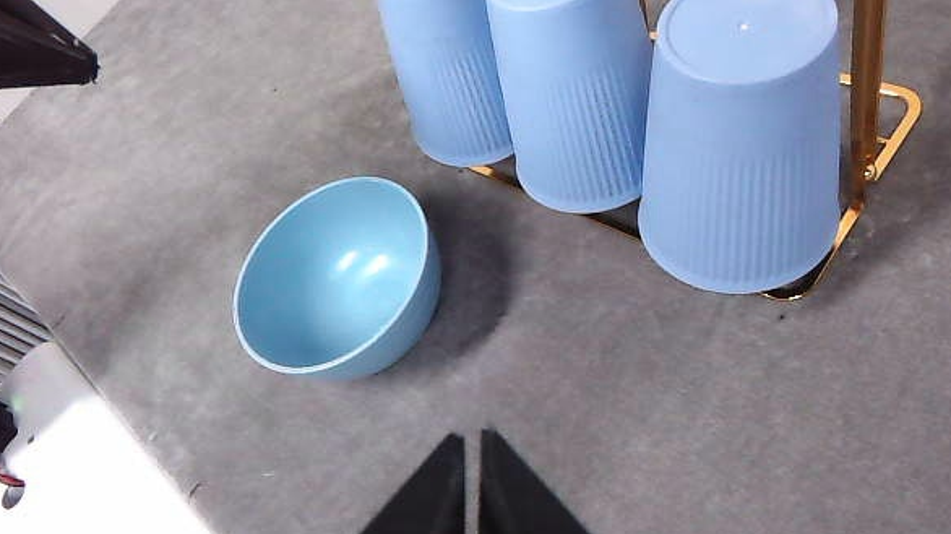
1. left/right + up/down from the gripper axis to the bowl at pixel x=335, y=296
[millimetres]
In gripper coordinates, pointing the fingers straight at the bowl at pixel x=335, y=296 calls for a shift of 81mm left and 95mm down.
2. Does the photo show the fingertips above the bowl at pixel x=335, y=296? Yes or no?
No.
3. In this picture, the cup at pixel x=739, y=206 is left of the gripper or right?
To center on the cup at pixel x=739, y=206, the arm must translate right.
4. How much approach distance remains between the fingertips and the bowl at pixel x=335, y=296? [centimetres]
The axial distance from the jaws to the bowl at pixel x=335, y=296 is 30.2cm.
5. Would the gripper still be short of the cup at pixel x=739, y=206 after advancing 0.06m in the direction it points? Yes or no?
yes
